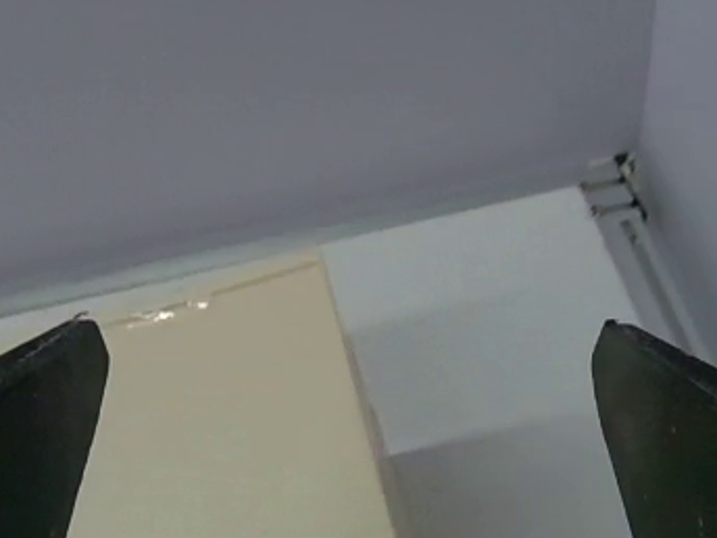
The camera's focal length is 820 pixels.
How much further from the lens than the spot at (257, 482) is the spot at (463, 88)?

Approximately 11.7 inches.

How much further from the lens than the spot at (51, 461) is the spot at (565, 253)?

Approximately 21.5 inches.

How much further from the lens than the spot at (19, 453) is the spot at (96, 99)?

Approximately 18.7 inches.

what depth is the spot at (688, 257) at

Approximately 25.5 inches.

